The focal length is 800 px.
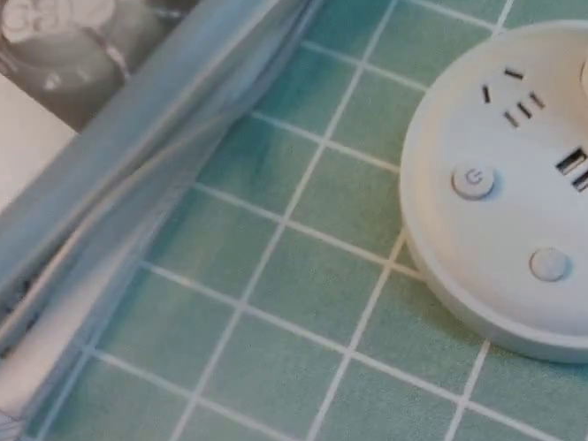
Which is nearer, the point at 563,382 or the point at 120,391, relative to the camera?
the point at 563,382

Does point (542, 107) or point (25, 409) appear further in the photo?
point (25, 409)

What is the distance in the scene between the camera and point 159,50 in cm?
31.8

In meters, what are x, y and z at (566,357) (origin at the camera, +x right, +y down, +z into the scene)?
(0.100, 0.051, 0.288)

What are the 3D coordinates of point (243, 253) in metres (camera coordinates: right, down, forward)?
(-0.020, 0.013, 0.330)

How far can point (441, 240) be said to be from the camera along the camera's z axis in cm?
28.9

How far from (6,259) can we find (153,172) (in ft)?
0.21

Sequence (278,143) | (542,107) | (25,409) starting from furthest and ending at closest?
(278,143) > (25,409) > (542,107)

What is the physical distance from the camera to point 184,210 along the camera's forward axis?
1.113 ft

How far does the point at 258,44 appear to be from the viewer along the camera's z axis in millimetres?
343

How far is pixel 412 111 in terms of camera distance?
1.107 ft

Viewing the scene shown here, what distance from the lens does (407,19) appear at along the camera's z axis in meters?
0.35

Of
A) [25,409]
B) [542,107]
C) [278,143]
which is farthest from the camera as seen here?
[278,143]

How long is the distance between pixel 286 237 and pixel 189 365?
6.3 cm

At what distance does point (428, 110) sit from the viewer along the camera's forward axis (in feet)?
1.01

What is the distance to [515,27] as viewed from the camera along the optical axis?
1.122 ft

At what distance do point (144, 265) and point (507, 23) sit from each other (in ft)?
0.61

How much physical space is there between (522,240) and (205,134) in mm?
134

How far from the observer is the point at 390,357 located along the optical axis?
30.9 centimetres

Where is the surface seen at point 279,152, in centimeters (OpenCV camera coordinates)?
(-0.6, -2.9, 34.1)

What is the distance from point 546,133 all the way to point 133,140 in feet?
0.53

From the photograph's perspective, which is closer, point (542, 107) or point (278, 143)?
point (542, 107)
